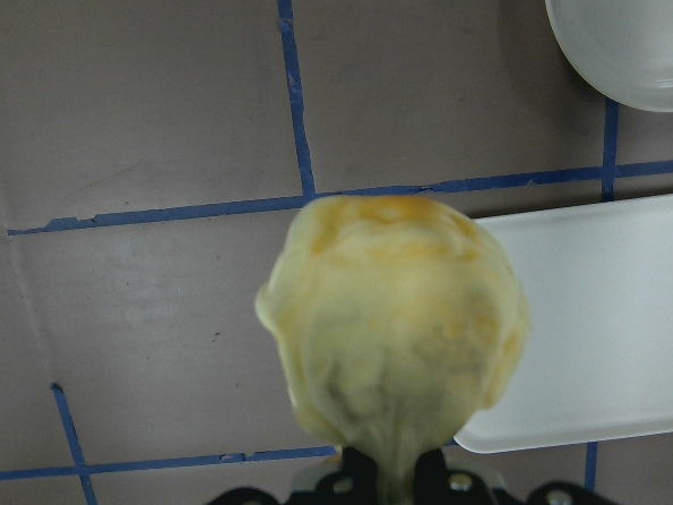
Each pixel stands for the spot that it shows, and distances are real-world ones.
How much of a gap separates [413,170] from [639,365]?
268 mm

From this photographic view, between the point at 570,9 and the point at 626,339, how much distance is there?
10.81 inches

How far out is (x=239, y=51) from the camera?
39.0cm

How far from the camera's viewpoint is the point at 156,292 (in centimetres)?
44.9

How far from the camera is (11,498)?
1.705 feet

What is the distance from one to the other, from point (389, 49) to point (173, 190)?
200mm

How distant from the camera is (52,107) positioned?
0.405 m

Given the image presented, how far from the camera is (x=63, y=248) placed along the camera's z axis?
1.437 feet

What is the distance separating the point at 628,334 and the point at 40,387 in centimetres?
52.4

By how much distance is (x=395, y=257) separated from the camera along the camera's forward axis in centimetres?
15.1

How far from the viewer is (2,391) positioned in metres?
0.482

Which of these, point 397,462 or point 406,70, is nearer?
point 397,462

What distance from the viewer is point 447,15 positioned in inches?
14.93

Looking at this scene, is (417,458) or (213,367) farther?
(213,367)

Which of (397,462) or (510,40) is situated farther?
(510,40)

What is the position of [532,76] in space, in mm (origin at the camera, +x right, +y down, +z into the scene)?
(146, -132, 390)

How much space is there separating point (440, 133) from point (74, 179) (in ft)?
0.953

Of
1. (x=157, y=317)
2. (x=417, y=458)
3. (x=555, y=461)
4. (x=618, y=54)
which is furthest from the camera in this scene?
(x=555, y=461)

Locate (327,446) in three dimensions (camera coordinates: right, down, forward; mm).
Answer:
(-8, 182, 493)

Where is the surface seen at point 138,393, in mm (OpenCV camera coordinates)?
(-179, 127, 479)

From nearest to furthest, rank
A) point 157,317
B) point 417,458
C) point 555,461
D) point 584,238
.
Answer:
point 417,458
point 584,238
point 157,317
point 555,461

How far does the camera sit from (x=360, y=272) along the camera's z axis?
0.494ft

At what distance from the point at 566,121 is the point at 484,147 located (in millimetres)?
64
